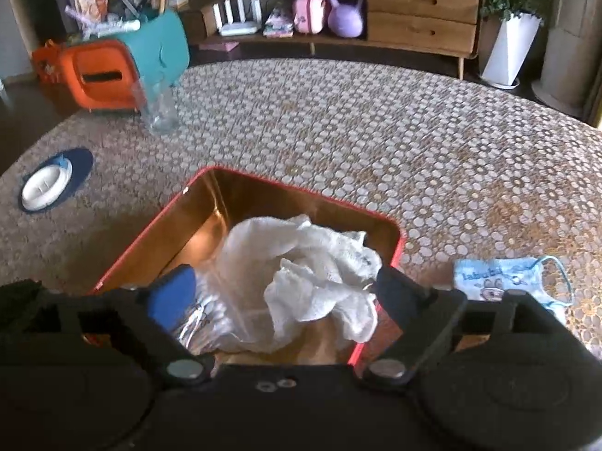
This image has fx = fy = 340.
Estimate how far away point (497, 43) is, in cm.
123.1
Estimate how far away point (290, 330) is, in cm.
21.0
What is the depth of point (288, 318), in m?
0.206
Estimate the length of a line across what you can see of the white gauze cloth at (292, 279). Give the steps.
Actual span ≈ 8.0 cm
Edges: (286, 220), (298, 334)
Span in pixels = sqrt((298 - 286)^2 + (334 - 220)^2) = 115 px
